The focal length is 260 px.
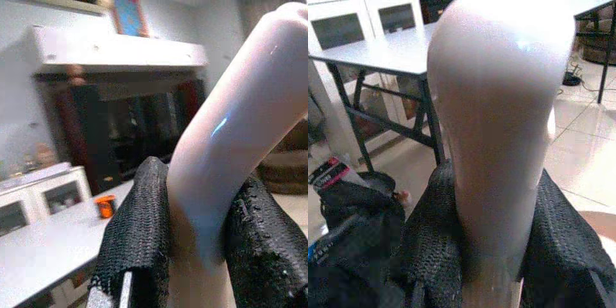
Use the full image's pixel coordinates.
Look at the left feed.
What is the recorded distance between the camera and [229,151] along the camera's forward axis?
0.218ft

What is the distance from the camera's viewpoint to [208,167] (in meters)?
0.068

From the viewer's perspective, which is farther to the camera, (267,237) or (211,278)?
(211,278)

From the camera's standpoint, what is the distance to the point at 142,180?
2.96 inches

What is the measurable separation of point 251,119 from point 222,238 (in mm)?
37

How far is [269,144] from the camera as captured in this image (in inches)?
2.78

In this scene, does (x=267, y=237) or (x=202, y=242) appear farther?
(x=202, y=242)

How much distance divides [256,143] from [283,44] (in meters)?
0.025

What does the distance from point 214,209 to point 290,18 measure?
52 millimetres

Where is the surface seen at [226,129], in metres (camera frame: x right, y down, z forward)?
(0.019, -0.006, 0.065)

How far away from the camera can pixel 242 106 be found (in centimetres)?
6.3

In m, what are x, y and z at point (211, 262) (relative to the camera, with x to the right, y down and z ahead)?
(0.017, 0.033, 0.078)

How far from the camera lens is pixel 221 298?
8.4 cm

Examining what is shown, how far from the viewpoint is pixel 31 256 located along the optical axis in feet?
2.848

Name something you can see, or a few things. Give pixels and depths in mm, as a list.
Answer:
- dustpan handle [252,109]: 64 mm

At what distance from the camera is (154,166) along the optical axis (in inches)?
3.16

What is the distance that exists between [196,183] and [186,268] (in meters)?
0.027
